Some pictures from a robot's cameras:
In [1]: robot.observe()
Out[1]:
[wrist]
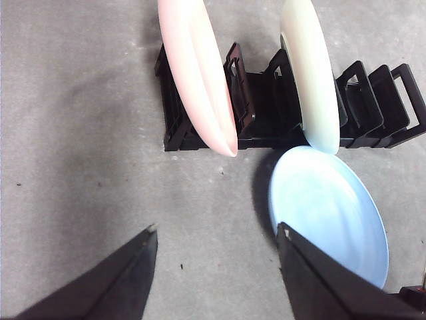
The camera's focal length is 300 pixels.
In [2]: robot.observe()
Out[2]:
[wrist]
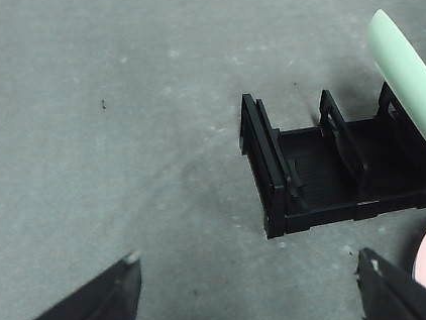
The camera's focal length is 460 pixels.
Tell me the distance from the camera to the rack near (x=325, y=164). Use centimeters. ~47.5 centimetres
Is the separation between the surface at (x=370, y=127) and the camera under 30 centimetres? nope
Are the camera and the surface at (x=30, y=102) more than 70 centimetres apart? nope
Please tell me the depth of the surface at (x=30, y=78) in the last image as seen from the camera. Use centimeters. ~58.6 centimetres
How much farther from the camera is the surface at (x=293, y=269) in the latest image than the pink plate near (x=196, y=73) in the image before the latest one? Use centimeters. 17.1 centimetres
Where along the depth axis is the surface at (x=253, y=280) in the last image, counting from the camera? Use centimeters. ~40.4 centimetres
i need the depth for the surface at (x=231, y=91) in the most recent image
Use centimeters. ~56.5 centimetres
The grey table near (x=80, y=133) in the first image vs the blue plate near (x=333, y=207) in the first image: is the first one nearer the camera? yep
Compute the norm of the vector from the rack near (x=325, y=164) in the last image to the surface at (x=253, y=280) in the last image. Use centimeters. ~14.9 centimetres
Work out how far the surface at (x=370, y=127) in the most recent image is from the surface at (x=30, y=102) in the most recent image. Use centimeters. ~39.2 centimetres
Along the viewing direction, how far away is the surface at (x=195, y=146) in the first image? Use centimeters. ~37.3 centimetres
